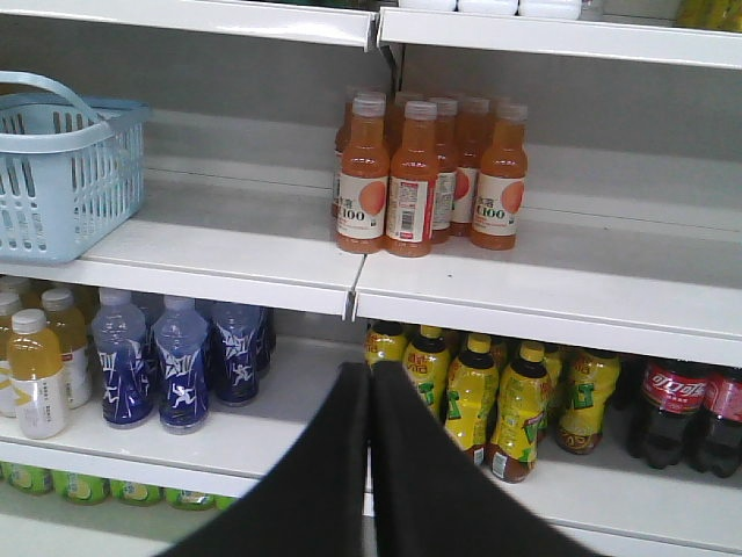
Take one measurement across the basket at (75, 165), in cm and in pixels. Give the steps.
Physical span: about 18.7 cm
Opposite edges: (75, 93), (75, 258)
Span in pixels = 258 - 93 = 165 px
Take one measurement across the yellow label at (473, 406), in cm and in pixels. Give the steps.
Physical span: about 5.7 cm
Opposite edges: (447, 401), (489, 409)
Span in pixels = sqrt((489 - 447)^2 + (409 - 401)^2) = 43 px
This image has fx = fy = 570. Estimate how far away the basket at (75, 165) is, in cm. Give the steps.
Depth = focal length * physical span / span in pixels = 570 * 18.7 / 165 = 64.6 cm
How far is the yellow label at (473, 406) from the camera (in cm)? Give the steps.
Depth = focal length * physical span / span in pixels = 570 * 5.7 / 43 = 75.6 cm
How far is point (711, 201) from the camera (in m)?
0.900
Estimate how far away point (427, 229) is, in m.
0.757
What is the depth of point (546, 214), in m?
0.943
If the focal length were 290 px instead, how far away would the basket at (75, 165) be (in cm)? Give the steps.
Depth = focal length * physical span / span in pixels = 290 * 18.7 / 165 = 32.9 cm
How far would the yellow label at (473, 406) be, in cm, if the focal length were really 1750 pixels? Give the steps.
Depth = focal length * physical span / span in pixels = 1750 * 5.7 / 43 = 232.0 cm
